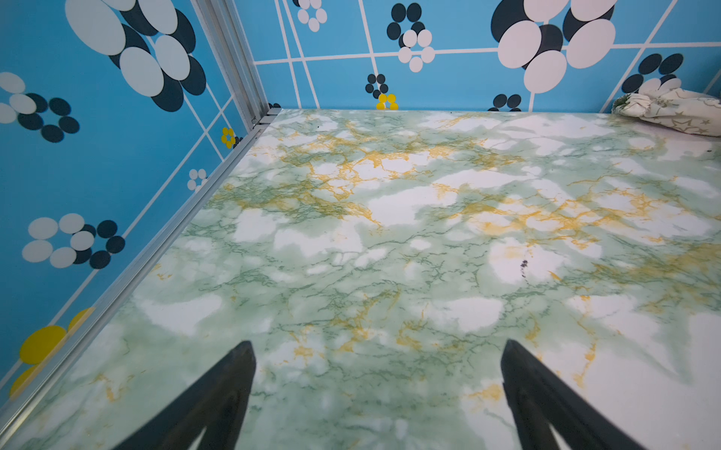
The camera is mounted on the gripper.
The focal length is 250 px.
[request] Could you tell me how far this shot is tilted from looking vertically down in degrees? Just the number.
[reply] 42
